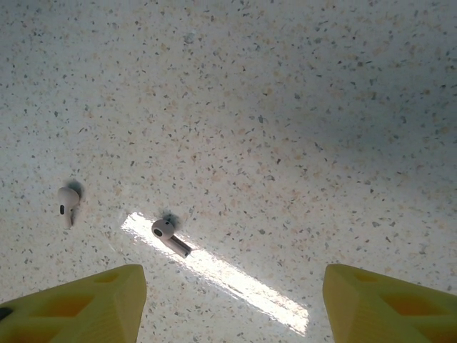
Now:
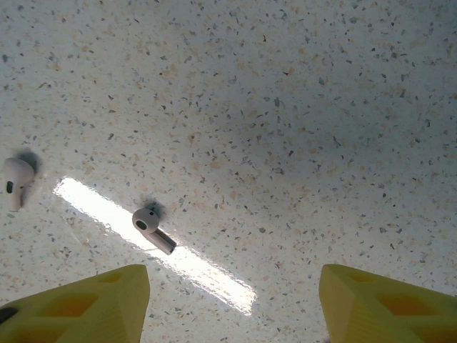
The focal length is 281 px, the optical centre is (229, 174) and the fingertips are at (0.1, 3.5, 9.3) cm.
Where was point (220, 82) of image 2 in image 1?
[211, 109]
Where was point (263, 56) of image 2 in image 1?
[245, 83]
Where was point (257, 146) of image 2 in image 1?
[248, 158]
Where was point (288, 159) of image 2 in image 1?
[276, 167]
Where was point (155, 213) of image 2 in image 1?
[170, 222]
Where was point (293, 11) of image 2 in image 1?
[265, 43]
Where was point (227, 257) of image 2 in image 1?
[234, 258]
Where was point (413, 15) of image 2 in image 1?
[372, 27]
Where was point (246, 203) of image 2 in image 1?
[245, 208]
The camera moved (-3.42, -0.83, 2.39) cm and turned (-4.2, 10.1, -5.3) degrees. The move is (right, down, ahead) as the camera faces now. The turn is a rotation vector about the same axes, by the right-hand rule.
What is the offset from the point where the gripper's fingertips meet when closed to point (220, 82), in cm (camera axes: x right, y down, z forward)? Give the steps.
In image 1: (211, 109)
Lens distortion: small
With the camera's turn undone = (211, 109) rotated by (4.2, -10.1, 5.3) degrees = (167, 81)
Shift in x = 167 - 220 = -53 px
Pixels from centre = 167 - 229 = -62 px
Depth = (focal length * move right - pixels from centre * move ahead) / shift = (281 * (-3.42) - (-62) * 2.39) / (-53) = (-961.02 - (-148.18)) / (-53) = -812.84 / (-53) = 15.3 cm
Right of the camera = (x - centre x) * depth / focal length = (220 - 229) * 15.3 / 281 = -0.5 cm
Down from the camera = (y - centre y) * depth / focal length = (82 - 174) * 15.3 / 281 = -5.0 cm
Offset = (right, down, depth) - fingertips = (-0.5, -5.0, 15.3) - (0.1, 3.5, 9.3) = (-0.6, -8.5, 6.0) cm
Would the fingertips close on that exact spot? no
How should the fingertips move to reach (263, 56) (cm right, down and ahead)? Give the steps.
In image 1: (245, 83)
Lens distortion: small
With the camera's turn undone = (245, 83) rotated by (4.2, -10.1, 5.3) degrees = (205, 59)
Shift in x = 205 - 263 = -58 px
Pixels from centre = 205 - 229 = -24 px
Depth = (focal length * move right - pixels from centre * move ahead) / shift = (281 * (-3.42) - (-24) * 2.39) / (-58) = (-961.02 - (-57.36)) / (-58) = -903.66 / (-58) = 15.6 cm
Right of the camera = (x - centre x) * depth / focal length = (263 - 229) * 15.6 / 281 = 1.9 cm
Down from the camera = (y - centre y) * depth / focal length = (56 - 174) * 15.6 / 281 = -6.6 cm
Offset = (right, down, depth) - fingertips = (1.9, -6.6, 15.6) - (0.1, 3.5, 9.3) = (1.8, -10.1, 6.3) cm
Would the fingertips close on that exact spot? no
